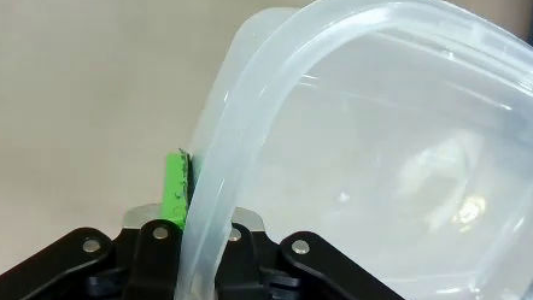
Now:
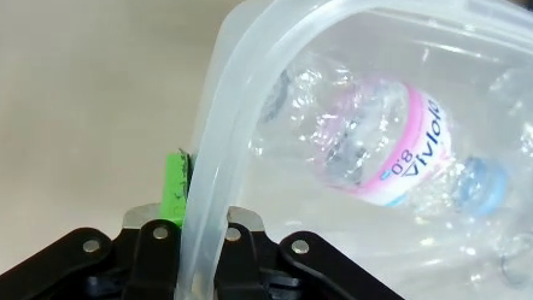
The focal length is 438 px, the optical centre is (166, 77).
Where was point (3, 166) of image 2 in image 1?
[8, 138]
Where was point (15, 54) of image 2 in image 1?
[25, 22]
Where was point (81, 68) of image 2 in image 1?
[92, 37]
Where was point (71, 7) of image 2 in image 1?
out of view
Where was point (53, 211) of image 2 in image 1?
[58, 186]
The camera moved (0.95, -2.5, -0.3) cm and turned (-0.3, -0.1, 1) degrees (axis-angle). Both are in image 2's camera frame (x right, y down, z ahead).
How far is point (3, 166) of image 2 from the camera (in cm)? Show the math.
Same point in image 1: (8, 138)
Lens distortion: too large to triangulate
Depth ≈ 35.4 cm
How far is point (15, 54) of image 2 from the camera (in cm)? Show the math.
Same point in image 1: (25, 22)
Lens distortion: too large to triangulate
Depth ≈ 33.4 cm
